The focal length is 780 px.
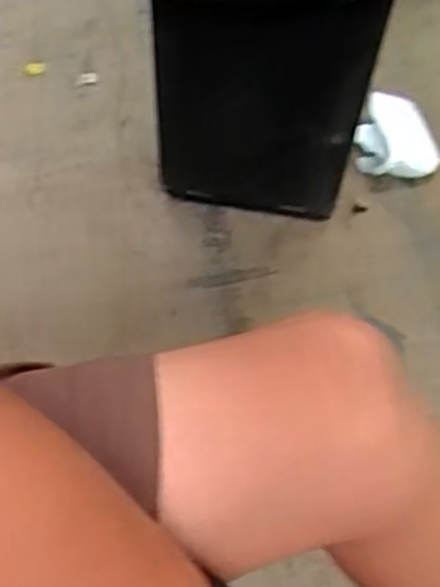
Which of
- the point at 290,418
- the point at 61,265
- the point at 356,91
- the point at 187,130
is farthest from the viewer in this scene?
the point at 61,265

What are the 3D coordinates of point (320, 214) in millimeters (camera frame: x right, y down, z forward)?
(105, -83, 809)

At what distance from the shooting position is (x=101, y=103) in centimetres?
92.5

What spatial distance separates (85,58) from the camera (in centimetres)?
97.6

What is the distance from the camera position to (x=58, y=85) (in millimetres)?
946

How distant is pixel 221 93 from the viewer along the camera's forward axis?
0.678 metres

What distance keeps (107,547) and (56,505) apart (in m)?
0.029

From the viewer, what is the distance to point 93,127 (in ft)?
2.958

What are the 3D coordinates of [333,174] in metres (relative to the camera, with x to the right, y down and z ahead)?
(0.112, -0.117, 0.759)

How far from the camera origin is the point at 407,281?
791 millimetres

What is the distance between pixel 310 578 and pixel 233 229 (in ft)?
1.173

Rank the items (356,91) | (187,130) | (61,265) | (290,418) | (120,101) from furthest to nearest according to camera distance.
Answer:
(120,101) > (61,265) > (187,130) > (356,91) > (290,418)

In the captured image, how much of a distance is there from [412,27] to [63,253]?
0.545 metres

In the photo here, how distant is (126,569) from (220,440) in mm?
97

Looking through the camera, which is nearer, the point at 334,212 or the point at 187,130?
the point at 187,130

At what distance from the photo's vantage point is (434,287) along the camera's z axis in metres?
0.783

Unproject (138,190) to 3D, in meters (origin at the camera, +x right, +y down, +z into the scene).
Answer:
(-0.090, -0.114, 0.850)

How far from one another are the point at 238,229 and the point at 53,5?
45.3cm

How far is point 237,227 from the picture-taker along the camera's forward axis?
32.80 inches

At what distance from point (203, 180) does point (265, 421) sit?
1.485 ft

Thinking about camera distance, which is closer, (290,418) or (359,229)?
(290,418)

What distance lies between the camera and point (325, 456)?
0.395 m
